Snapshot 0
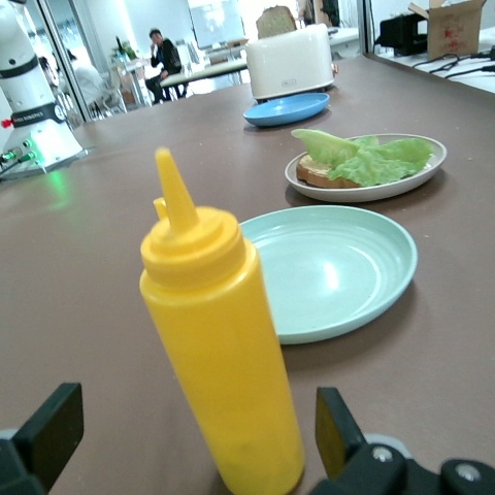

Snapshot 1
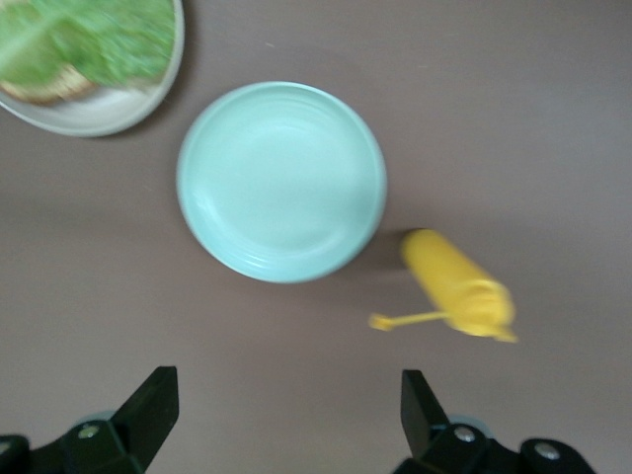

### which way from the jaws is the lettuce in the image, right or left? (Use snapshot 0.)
Right.

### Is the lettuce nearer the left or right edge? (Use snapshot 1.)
Left.

